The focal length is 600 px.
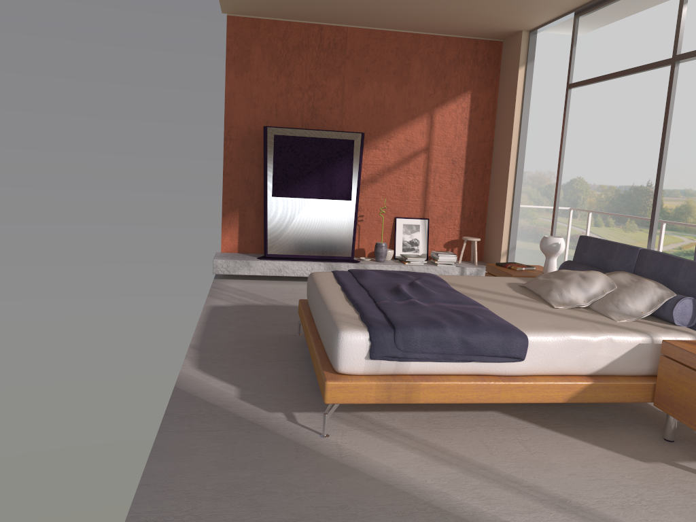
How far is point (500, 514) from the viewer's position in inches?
100

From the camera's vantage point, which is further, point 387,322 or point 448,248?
point 448,248

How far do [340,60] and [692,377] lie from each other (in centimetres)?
567

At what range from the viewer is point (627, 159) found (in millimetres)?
22062

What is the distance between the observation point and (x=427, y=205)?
7952 millimetres

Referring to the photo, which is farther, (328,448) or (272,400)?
(272,400)

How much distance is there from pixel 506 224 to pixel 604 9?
2612mm

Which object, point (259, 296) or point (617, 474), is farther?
point (259, 296)

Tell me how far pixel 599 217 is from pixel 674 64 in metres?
19.3

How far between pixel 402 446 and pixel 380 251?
453cm

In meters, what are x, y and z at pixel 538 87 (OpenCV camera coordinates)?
(7.40, -6.74, 23.39)

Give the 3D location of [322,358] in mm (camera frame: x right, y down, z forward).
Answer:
(-149, 569, 3515)

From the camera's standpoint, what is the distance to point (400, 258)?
25.3 feet

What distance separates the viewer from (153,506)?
247cm

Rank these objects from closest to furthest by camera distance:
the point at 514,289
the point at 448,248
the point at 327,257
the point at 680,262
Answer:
the point at 680,262 → the point at 514,289 → the point at 327,257 → the point at 448,248

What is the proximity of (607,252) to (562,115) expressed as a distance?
20062 mm

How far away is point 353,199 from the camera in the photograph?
7348 mm

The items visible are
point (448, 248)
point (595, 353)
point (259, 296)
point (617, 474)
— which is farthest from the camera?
point (448, 248)

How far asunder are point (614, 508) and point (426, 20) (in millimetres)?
5830

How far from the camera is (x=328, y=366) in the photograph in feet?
11.1

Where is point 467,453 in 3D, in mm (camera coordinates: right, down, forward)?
(614, 988, 3100)

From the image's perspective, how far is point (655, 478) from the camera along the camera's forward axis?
2.95 metres

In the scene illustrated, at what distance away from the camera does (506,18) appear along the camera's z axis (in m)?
6.71
